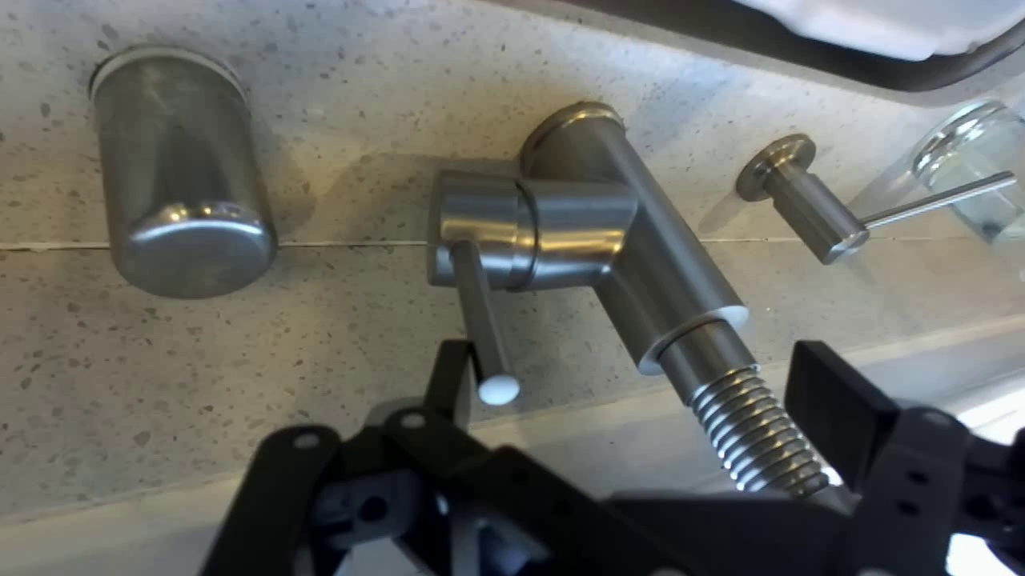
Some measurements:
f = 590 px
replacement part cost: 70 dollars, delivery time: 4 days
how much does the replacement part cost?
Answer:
the replacement part costs 70 dollars.
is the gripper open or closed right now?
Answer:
it's open
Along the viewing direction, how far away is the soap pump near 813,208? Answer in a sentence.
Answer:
It's 13.4 inches away.
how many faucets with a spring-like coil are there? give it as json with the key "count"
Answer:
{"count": 1}
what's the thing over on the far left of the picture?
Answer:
a metal cylinder with a rounded edge
